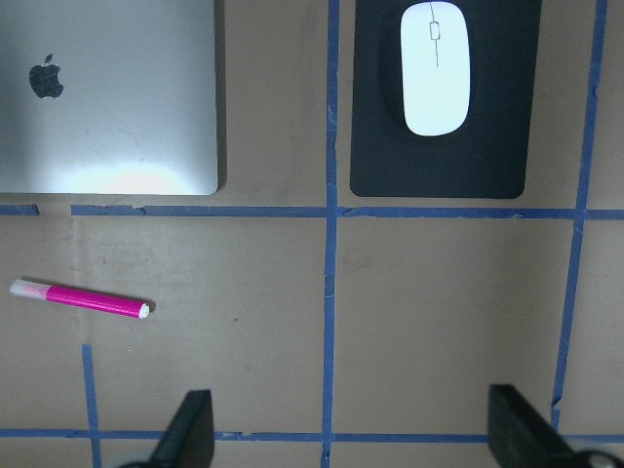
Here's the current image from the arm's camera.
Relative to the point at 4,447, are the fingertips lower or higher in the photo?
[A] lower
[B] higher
[B]
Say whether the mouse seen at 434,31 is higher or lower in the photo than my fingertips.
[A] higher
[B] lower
[A]
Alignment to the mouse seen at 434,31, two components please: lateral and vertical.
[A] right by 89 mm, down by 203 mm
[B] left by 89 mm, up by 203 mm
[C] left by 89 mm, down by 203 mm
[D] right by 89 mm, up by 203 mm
[D]
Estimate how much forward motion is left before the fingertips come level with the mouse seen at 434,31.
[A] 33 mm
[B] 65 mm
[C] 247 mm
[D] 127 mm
[C]
